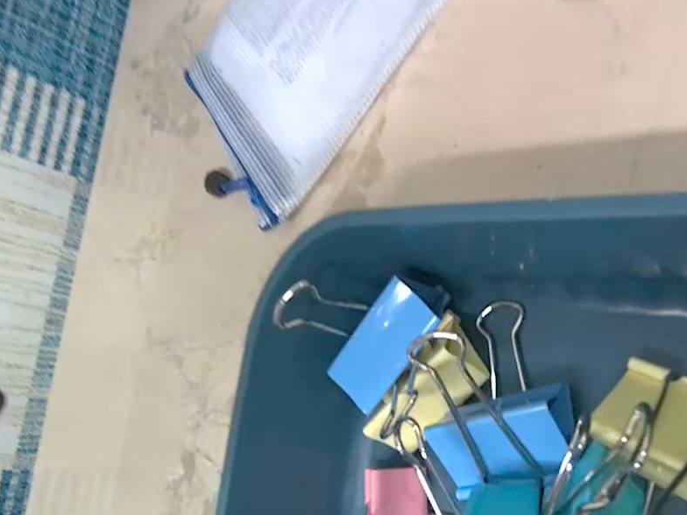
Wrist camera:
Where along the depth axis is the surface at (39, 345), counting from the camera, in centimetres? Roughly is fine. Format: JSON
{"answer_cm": 60}

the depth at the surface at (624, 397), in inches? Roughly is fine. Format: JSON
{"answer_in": 7}

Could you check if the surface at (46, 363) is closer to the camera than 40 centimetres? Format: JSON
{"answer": false}

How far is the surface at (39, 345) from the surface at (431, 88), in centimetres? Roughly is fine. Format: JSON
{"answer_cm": 46}

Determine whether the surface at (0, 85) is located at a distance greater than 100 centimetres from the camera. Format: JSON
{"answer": false}

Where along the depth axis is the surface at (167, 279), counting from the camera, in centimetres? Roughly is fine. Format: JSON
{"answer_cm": 43}

